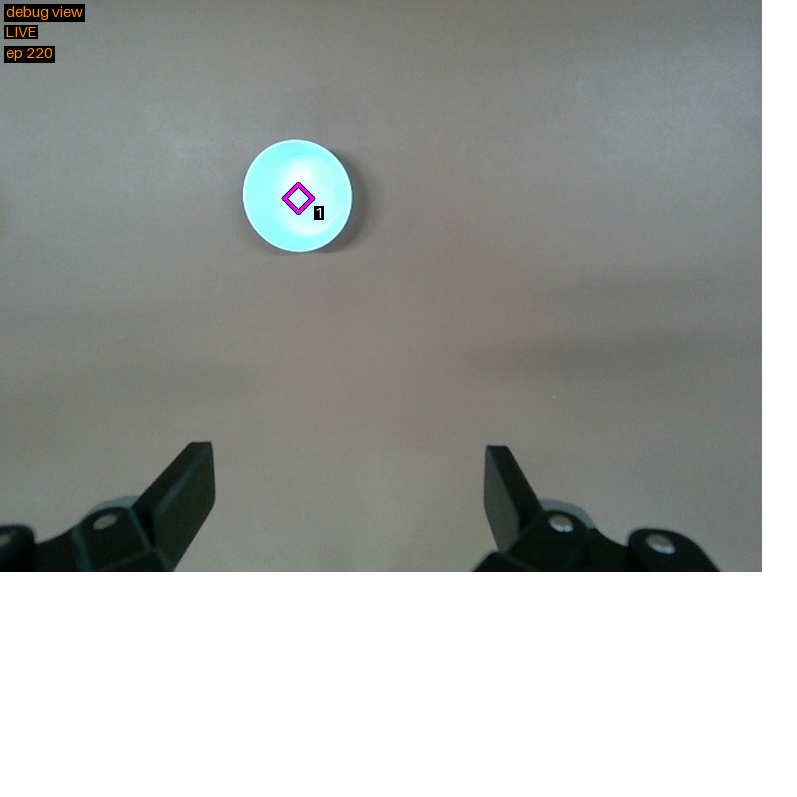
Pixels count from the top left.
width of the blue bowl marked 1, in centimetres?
12.1 cm.
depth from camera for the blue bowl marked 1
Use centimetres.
53.4 cm.
